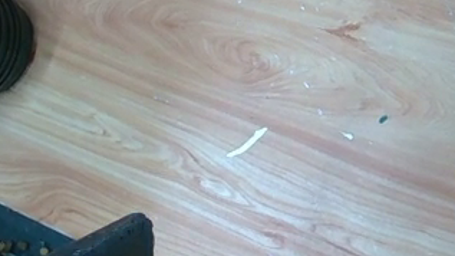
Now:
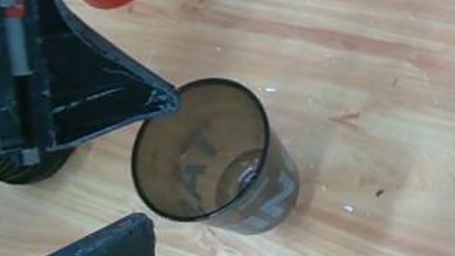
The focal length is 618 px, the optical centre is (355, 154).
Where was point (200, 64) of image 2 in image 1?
out of view
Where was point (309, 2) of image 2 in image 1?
out of view
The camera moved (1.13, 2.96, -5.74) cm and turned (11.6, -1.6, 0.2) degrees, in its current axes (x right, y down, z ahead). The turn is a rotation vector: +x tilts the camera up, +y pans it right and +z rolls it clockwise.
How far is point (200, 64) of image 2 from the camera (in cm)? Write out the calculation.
Match in image 1: out of view, so can't triangulate
Estimated depth ≈ 53.9 cm
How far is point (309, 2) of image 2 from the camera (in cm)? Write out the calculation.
Match in image 1: out of view, so can't triangulate
Estimated depth ≈ 52.3 cm
